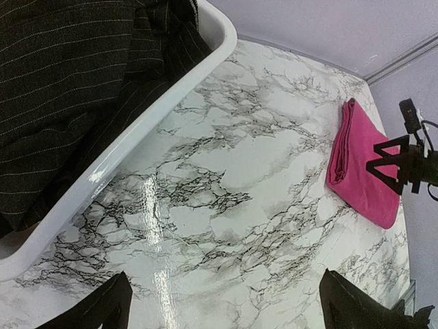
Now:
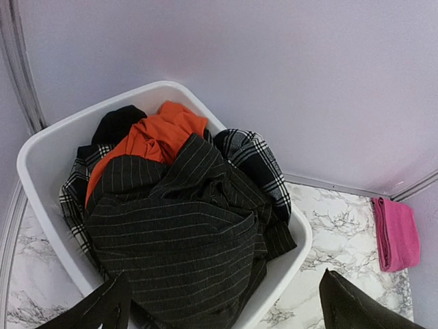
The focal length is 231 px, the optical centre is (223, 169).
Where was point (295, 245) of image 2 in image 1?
[210, 51]
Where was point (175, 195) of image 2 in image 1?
out of view
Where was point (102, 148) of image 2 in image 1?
out of view
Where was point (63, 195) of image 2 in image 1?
out of view
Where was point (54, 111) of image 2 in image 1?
out of view
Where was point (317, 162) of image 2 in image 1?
[262, 9]
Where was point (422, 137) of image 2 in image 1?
out of view
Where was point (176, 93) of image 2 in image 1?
out of view
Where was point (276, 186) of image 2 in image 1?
out of view
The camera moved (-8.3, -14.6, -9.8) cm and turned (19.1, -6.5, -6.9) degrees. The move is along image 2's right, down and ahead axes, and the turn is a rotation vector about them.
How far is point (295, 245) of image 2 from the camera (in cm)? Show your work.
In image 1: (210, 51)
Lens distortion: too large to triangulate
Depth by eye ≈ 30.7 cm
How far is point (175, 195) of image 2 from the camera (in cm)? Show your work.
In image 1: out of view, so can't triangulate
Depth by eye ≈ 23.8 cm
